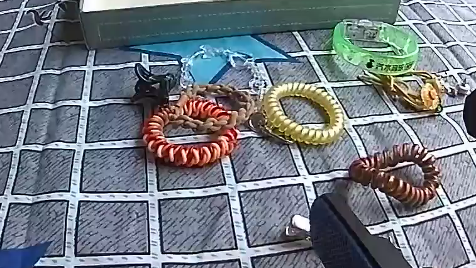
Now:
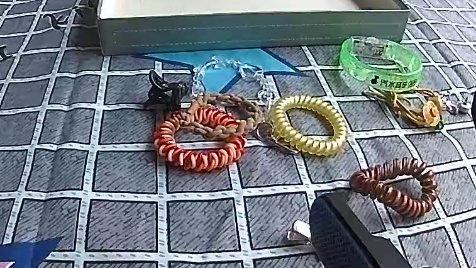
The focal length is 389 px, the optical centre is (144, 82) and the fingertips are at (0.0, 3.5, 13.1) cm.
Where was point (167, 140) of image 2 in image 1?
[156, 135]
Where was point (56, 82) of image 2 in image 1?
[41, 79]
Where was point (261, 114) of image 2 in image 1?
[254, 104]
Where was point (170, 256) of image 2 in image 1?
[163, 257]
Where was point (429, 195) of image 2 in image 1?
[432, 181]
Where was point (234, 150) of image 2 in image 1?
[227, 143]
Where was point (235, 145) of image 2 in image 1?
[227, 137]
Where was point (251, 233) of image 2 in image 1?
[247, 230]
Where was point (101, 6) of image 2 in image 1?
out of view
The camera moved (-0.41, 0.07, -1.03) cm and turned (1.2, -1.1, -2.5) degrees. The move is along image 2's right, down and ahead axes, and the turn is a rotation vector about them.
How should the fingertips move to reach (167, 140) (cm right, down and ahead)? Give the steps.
In image 1: (156, 135)
Lens distortion: small
Corrected for the turn = (156, 135) rotated by (-1.2, 1.1, 2.5) degrees = (161, 144)
Disparity in x = 161 - 167 = -6 px, too small to triangulate
Depth ≈ 23.4 cm
Right of the camera = (x - centre x) × depth / focal length = (167 - 144) × 23.4 / 389 = 1.4 cm
Down from the camera = (y - centre y) × depth / focal length = (140 - 82) × 23.4 / 389 = 3.5 cm
Offset = (right, down, depth) - fingertips = (1.4, 3.5, 23.4) - (0.0, 3.5, 13.1) = (1.4, 0.0, 10.3) cm
Between the fingers? no
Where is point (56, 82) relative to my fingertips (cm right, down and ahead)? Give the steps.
In image 1: (41, 79)
Lens distortion: small
Corrected for the turn = (41, 79) rotated by (-1.2, 1.1, 2.5) degrees = (49, 83)
Disparity in x = 49 - 56 = -7 px, too small to triangulate
Depth ≈ 30.7 cm
Right of the camera = (x - centre x) × depth / focal length = (56 - 144) × 30.7 / 389 = -6.9 cm
Down from the camera = (y - centre y) × depth / focal length = (82 - 82) × 30.7 / 389 = 0.0 cm
Offset = (right, down, depth) - fingertips = (-6.9, 0.0, 30.7) - (0.0, 3.5, 13.1) = (-6.9, -3.5, 17.6) cm
Between the fingers? no
